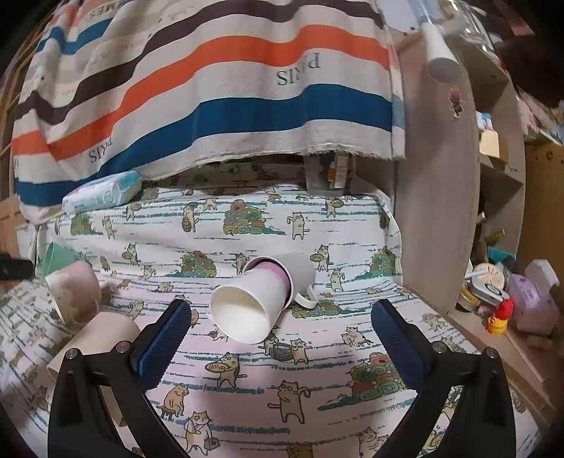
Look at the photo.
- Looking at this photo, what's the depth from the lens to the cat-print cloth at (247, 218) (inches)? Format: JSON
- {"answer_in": 15.0}
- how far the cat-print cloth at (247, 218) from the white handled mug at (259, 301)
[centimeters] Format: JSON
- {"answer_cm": 20.1}
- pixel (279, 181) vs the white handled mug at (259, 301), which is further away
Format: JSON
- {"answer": "pixel (279, 181)"}
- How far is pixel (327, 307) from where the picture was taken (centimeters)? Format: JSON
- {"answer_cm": 31.4}
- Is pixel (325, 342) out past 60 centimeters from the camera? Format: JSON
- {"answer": false}
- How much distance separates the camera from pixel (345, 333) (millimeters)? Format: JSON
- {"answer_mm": 254}
